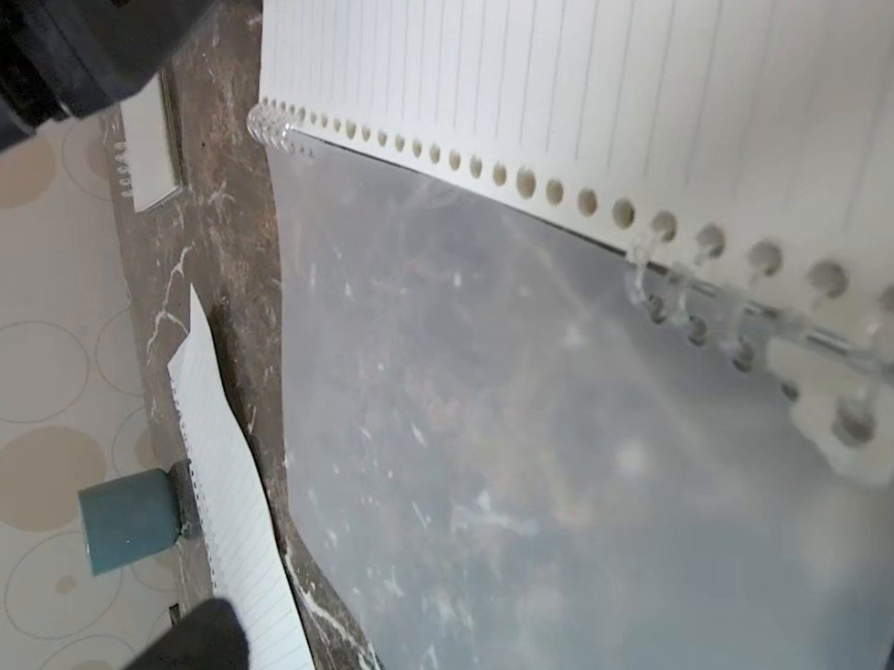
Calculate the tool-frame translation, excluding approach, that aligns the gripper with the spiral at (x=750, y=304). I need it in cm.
4 cm right and 4 cm up
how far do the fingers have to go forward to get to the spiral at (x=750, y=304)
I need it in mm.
About 27 mm
